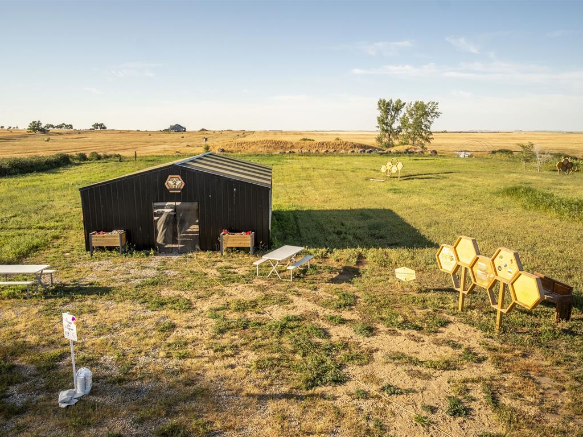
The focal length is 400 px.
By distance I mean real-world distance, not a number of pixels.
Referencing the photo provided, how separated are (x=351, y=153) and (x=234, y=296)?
62150 mm

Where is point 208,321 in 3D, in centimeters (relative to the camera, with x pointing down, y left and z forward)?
(266, 213, 1022)

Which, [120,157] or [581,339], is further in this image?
[120,157]

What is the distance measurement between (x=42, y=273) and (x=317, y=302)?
897cm

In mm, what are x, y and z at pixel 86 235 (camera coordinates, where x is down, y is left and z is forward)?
(696, 8495, 16259)

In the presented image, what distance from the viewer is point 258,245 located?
16885 millimetres

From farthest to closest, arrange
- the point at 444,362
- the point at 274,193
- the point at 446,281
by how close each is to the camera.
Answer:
the point at 274,193 → the point at 446,281 → the point at 444,362

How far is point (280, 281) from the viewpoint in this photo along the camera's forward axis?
13.4 metres

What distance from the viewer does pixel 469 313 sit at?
35.8 ft

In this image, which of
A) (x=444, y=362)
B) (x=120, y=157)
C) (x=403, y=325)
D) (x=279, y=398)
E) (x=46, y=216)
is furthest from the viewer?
(x=120, y=157)

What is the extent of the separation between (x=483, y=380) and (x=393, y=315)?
3.10m

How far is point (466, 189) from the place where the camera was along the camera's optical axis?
32956 mm

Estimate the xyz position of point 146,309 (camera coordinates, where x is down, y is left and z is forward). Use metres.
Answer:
(2.50, 4.00, 10.86)

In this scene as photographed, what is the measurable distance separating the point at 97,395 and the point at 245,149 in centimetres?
7263

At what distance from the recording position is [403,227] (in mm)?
20496

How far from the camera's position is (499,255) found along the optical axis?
32.2 feet

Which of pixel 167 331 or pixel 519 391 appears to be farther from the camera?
pixel 167 331

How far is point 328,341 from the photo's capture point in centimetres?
933

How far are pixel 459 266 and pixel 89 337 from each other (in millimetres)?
9661

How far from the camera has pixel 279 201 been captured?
28299 millimetres

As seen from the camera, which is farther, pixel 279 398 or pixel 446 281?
pixel 446 281

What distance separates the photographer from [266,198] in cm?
1640

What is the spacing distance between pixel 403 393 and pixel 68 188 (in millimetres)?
33806
